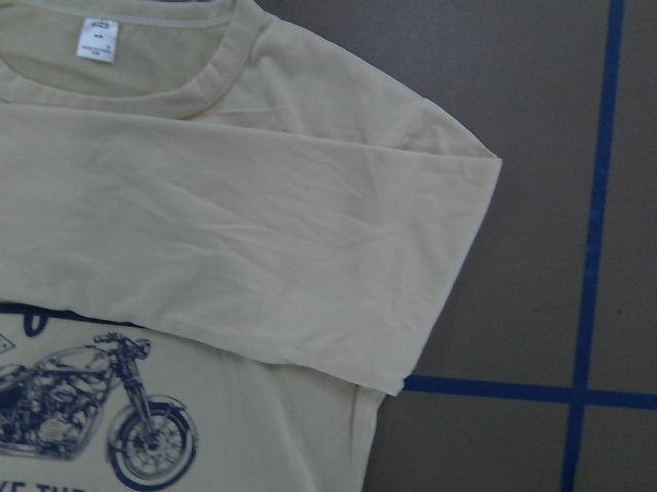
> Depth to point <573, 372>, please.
11.9 inches.
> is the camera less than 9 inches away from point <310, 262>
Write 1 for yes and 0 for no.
0
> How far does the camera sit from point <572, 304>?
11.9 inches.
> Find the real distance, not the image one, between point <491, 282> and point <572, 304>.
2.2 inches.
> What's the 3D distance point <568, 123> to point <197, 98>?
9.3 inches.
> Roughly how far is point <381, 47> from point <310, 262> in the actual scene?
5.7 inches.
